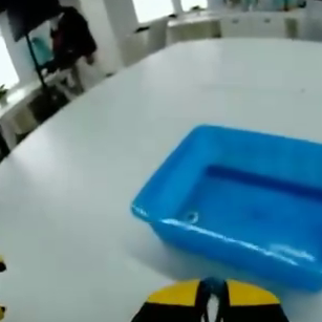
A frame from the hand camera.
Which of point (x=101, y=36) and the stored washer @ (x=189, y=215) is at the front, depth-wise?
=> That's the stored washer @ (x=189, y=215).
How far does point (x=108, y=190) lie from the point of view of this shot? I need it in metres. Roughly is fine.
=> 0.29 m or so.
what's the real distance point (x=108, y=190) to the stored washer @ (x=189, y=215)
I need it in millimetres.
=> Best guess: 123 mm.
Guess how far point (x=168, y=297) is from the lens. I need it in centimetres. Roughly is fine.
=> The depth is 8 cm.
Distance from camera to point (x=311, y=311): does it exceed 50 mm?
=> yes
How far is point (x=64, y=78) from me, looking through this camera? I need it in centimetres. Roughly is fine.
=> About 195 cm from the camera.
